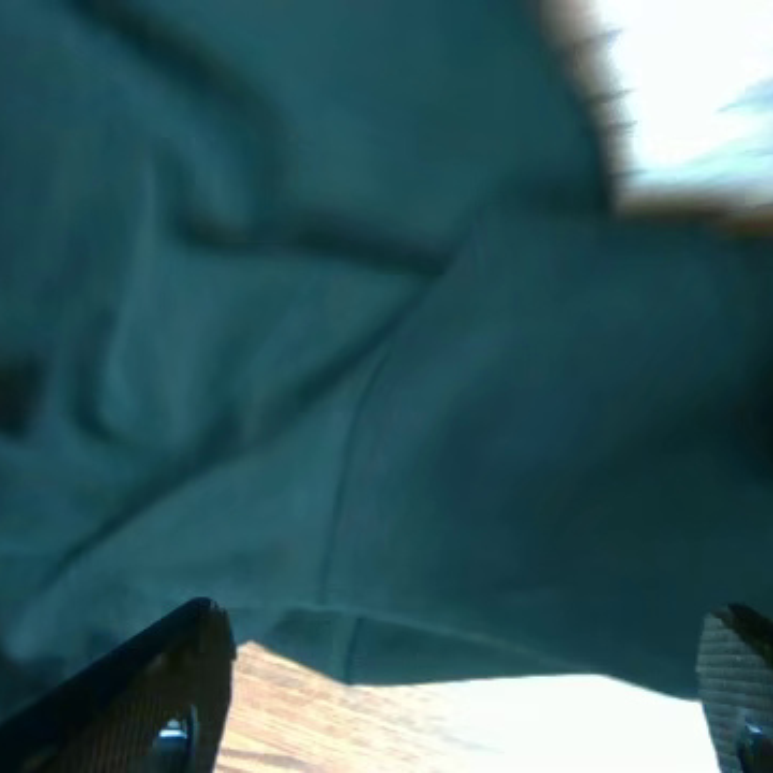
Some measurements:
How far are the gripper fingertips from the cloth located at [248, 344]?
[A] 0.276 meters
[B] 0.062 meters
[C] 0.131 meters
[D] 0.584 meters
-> C
